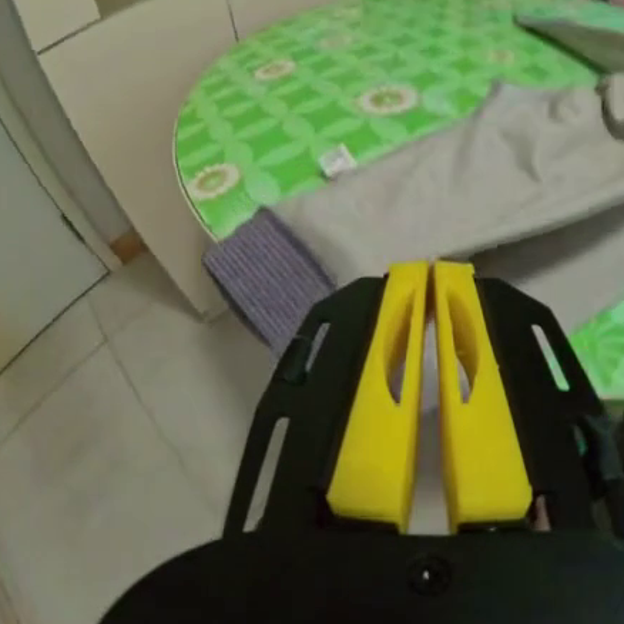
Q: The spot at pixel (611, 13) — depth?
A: 728 millimetres
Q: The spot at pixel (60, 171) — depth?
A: 1419 millimetres
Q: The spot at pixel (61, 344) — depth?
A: 1658 millimetres
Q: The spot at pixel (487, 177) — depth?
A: 391 millimetres
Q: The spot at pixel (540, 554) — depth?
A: 46 millimetres
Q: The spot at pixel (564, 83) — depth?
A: 515 millimetres
